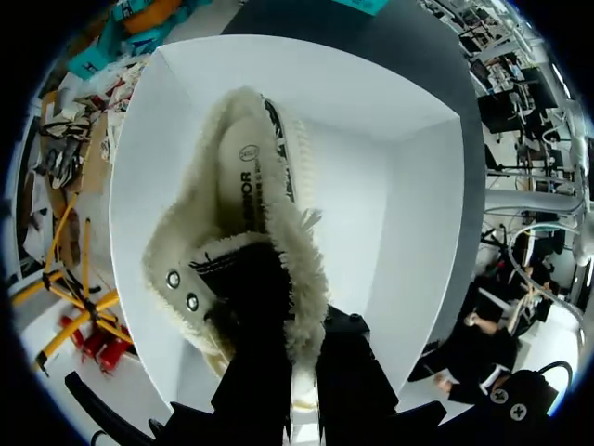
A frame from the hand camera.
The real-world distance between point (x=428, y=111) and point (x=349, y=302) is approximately 28.4 centimeters.
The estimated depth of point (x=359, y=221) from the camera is 27.5 centimeters.
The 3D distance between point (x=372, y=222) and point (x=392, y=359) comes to 20.2 centimeters.
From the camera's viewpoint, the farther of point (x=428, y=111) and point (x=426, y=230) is point (x=426, y=230).
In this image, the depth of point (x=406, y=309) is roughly 20.3 centimeters.
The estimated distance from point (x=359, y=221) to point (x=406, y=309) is 14.0 centimeters.
